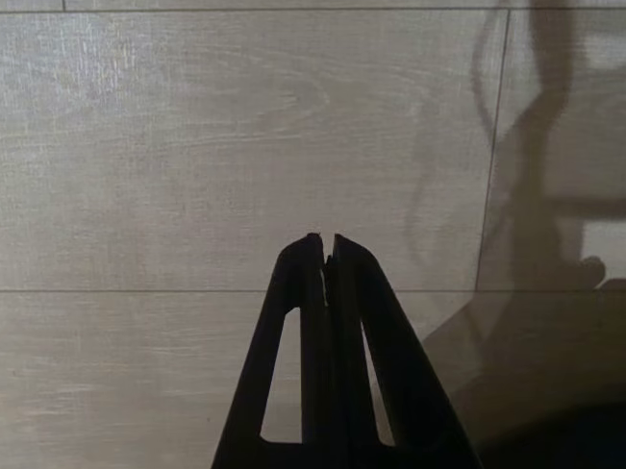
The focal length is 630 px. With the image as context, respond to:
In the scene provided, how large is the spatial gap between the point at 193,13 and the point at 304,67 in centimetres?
8.0

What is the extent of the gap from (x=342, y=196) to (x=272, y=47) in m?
0.112

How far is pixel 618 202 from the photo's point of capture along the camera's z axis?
0.465 m

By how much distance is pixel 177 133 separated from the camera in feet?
1.426

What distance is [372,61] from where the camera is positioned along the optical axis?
427 millimetres

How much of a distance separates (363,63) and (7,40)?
0.237m

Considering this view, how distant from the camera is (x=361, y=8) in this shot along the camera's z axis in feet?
1.369

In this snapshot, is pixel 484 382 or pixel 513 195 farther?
pixel 484 382

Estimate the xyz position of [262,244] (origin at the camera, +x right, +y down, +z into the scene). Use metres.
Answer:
(-0.038, 0.007, 0.460)

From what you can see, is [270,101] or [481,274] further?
[481,274]

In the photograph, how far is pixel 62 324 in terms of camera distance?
472 mm

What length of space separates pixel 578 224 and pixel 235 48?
0.899ft

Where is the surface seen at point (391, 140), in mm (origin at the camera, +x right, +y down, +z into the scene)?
(54, -64, 443)

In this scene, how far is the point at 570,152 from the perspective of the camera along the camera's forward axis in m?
0.452

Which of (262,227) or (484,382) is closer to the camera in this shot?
(262,227)

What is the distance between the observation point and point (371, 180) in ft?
1.479

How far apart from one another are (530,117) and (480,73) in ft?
0.155

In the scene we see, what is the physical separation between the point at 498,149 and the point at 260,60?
17.5 centimetres

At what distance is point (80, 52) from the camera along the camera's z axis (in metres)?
0.416

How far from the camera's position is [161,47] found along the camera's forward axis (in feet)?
1.371

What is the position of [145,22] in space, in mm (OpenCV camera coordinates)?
(-110, -138, 413)
